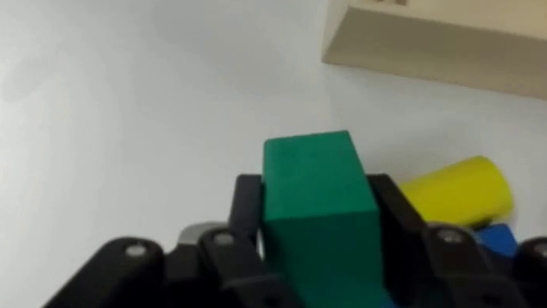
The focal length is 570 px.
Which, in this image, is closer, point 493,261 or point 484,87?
point 493,261

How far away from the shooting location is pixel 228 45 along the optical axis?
0.28 metres

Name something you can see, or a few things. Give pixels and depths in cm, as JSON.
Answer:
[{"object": "open wooden box", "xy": [487, 50], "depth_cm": 24.7}, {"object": "yellow cylinder", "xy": [464, 190], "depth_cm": 24.9}, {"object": "green block", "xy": [318, 176], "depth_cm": 16.5}, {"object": "blue block", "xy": [499, 237], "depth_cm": 24.4}]

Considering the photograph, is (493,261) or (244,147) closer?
(493,261)

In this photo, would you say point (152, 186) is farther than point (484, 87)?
No

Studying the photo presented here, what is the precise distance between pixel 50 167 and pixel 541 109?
0.23 m

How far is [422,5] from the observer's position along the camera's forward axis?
0.954 ft

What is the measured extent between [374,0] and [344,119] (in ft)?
0.22

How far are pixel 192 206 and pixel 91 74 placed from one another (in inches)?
3.20

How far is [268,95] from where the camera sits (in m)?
0.28

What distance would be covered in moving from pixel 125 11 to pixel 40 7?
0.04 metres

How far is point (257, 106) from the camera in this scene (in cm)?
27.6

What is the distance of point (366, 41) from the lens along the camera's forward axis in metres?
0.25

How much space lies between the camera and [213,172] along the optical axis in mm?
268

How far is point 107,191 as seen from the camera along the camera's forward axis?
0.26 meters

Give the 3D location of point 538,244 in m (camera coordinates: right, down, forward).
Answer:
(0.056, 0.019, 0.129)

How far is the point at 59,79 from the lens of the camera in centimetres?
26.8

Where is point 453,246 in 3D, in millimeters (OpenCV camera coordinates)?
(38, 20, 129)
